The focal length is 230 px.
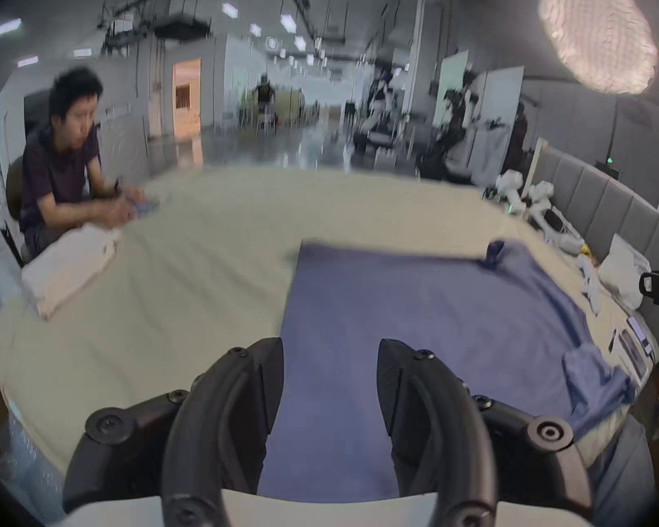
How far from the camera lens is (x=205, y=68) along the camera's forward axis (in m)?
4.250

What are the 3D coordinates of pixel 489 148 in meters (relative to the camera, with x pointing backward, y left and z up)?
(-2.349, -2.143, 1.499)

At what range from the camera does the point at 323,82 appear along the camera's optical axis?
5.181 meters

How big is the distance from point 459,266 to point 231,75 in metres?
7.306

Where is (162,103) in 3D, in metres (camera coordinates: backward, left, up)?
(-4.523, 5.027, 4.610)

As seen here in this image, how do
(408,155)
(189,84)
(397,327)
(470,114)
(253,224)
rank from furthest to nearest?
(189,84) > (408,155) > (470,114) > (253,224) > (397,327)

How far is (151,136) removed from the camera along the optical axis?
478.0 cm

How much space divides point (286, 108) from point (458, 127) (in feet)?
16.876

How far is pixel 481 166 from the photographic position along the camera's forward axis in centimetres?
257.9

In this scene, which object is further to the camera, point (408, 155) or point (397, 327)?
point (408, 155)

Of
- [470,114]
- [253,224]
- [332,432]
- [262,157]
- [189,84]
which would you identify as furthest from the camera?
[189,84]

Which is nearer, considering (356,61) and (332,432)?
(332,432)

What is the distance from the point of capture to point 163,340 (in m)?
0.278

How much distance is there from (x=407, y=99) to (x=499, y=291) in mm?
6057

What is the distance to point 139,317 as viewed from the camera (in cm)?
29.8

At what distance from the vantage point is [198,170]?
91.2 cm

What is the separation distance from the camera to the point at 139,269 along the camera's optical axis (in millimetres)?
381

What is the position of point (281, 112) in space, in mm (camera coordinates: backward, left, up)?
(-5517, 1370, 4216)

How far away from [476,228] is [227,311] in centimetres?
74.8

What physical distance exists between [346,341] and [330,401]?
3.71 inches

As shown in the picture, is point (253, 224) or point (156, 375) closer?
point (156, 375)

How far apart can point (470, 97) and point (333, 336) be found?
2.778 metres

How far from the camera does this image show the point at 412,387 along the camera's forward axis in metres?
0.073
